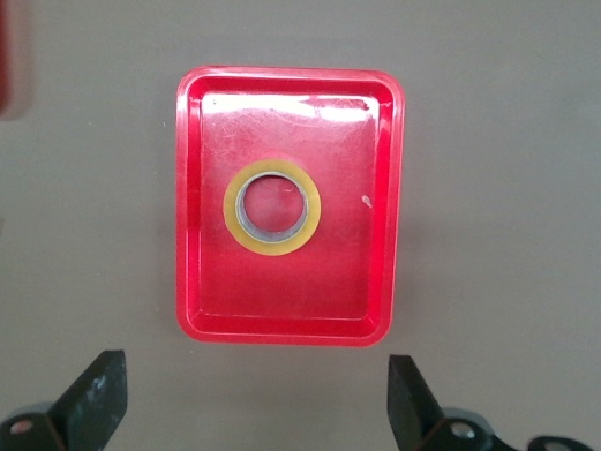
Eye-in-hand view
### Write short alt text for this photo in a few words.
Roll of tape in a red tray

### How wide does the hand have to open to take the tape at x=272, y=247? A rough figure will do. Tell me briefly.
Roughly 11 cm.

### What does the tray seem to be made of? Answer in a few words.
Shiny plastic

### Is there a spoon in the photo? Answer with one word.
No

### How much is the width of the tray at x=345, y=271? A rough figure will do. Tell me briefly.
27 cm, roughly.

